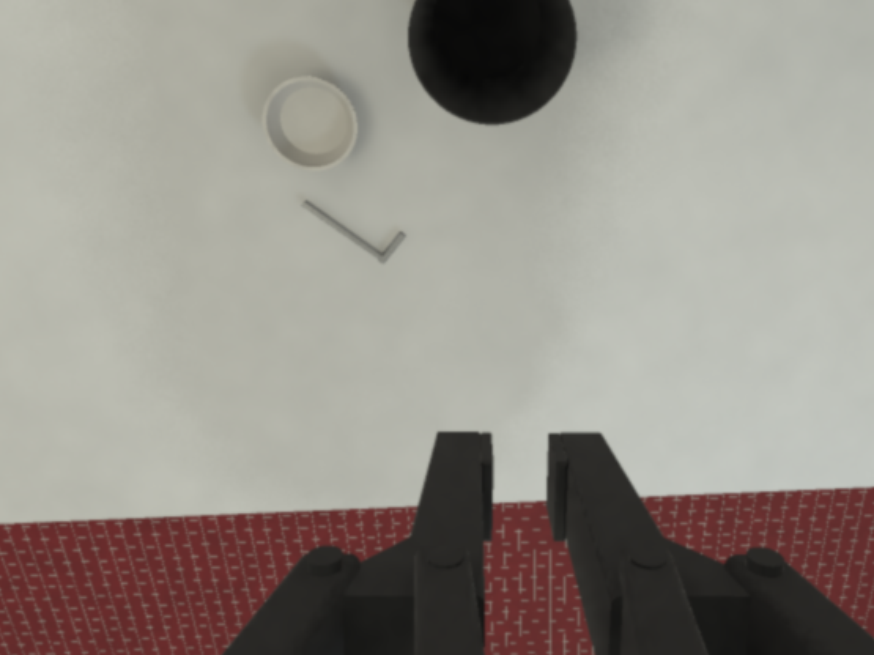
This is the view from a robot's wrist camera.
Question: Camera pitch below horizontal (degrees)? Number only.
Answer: 62

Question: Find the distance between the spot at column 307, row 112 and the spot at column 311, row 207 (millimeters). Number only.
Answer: 56

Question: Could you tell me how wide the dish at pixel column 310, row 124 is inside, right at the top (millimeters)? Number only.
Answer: 48

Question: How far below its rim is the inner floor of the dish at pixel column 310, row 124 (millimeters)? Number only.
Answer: 10

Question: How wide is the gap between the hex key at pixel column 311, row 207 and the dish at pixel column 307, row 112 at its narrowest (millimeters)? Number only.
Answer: 24

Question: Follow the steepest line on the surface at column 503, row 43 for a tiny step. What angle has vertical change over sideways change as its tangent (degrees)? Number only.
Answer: 0

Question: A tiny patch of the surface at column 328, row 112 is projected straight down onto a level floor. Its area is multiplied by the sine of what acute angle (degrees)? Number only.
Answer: 90

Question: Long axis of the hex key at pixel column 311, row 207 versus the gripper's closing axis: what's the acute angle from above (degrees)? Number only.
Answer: 37

